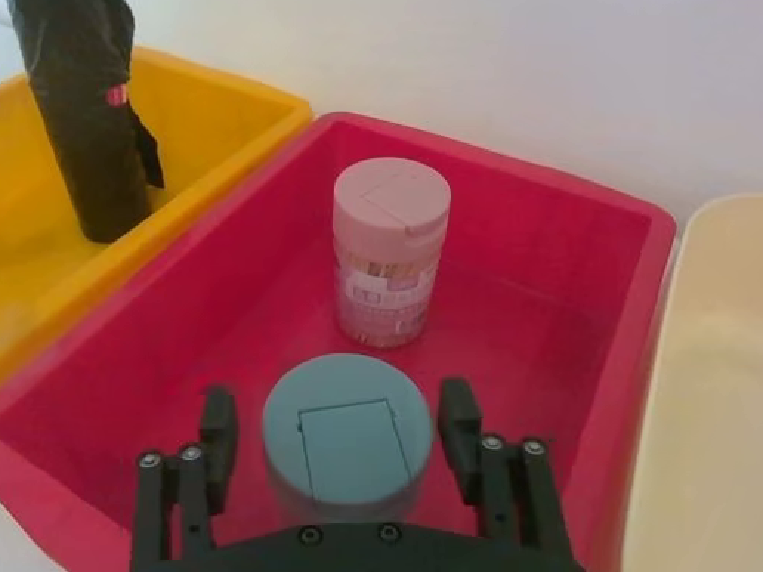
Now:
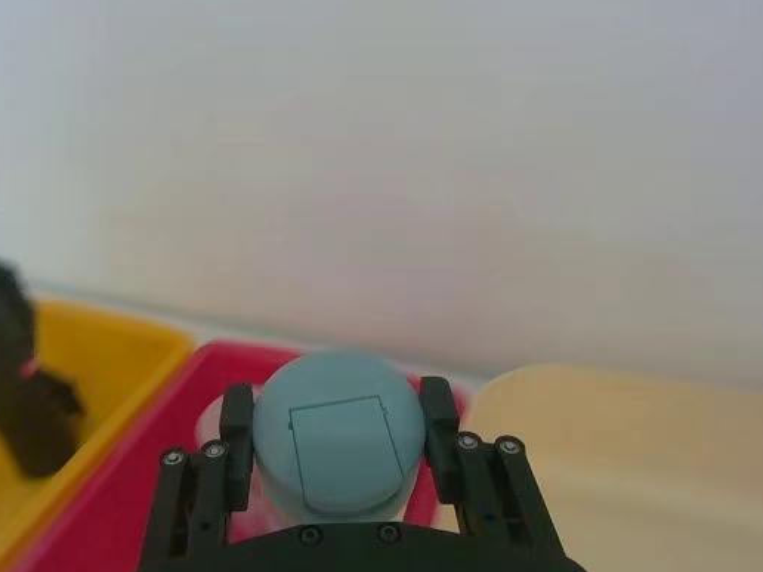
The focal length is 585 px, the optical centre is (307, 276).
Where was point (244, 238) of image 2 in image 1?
[381, 6]
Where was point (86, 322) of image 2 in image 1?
[175, 76]
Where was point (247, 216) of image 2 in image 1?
out of view
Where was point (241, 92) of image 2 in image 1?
out of view
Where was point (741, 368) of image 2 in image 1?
out of view
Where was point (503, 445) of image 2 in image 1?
on the gripper
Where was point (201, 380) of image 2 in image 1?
[317, 156]
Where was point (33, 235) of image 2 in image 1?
out of view
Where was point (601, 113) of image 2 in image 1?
out of view
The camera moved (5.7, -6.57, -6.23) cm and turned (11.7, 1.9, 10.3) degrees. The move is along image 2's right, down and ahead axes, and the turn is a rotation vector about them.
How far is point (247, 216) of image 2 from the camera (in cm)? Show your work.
Same point in image 1: out of view, so can't triangulate
Depth by eye ≈ 42.8 cm
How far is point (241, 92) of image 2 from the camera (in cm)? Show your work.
Same point in image 1: out of view, so can't triangulate
Depth by eye ≈ 36.6 cm
